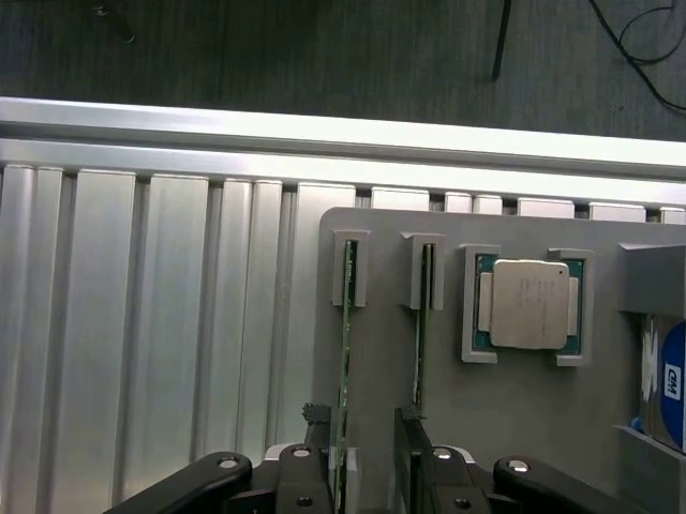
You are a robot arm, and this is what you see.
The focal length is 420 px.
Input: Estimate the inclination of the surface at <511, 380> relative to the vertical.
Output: 89 deg.
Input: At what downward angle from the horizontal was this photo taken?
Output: 87 deg.
